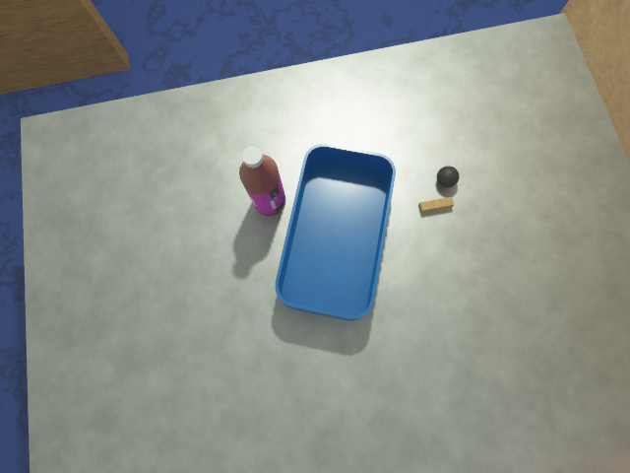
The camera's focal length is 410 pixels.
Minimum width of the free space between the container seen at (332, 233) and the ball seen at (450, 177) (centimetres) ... 9.0
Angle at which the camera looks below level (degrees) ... 76
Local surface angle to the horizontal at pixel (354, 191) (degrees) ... 0
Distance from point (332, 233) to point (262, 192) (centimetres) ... 17.8
